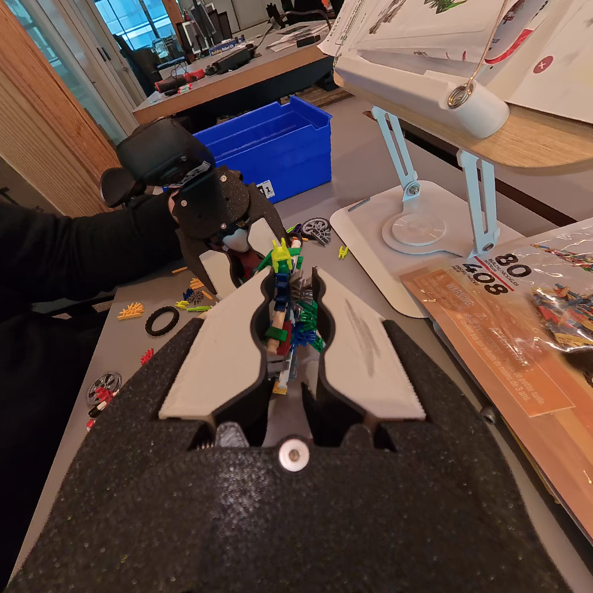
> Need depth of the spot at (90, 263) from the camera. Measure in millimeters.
363
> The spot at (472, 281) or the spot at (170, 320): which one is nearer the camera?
spot at (472, 281)
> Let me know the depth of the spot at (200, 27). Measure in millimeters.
2846
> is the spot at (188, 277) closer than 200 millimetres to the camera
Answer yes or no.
No
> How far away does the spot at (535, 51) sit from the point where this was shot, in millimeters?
119
